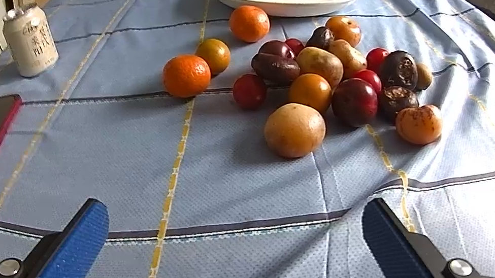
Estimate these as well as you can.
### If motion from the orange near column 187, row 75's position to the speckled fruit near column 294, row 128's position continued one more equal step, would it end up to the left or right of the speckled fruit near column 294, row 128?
Right.

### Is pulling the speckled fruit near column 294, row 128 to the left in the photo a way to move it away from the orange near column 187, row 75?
No.

